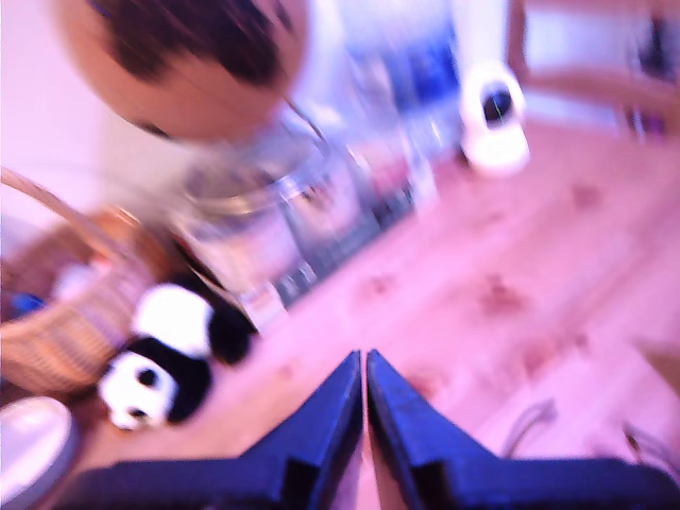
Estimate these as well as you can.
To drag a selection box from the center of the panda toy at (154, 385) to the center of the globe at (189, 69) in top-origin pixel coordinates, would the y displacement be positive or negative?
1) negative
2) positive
1
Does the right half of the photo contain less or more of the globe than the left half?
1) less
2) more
1
